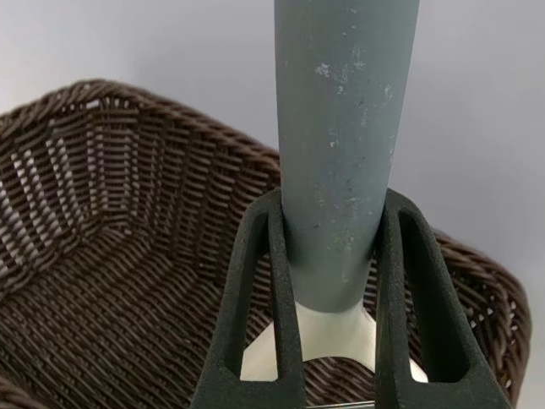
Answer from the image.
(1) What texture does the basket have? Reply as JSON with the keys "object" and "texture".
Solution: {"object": "basket", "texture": "woven"}
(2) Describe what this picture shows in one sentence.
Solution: A dark gripper holds a tool with a grey handle and a pale forked head, like a Y-shaped peeler, over a brown woven basket on a pale surface.
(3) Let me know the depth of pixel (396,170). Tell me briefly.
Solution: It's about 0.284 meters away.
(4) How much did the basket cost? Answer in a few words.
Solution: Can't tell from the photo.
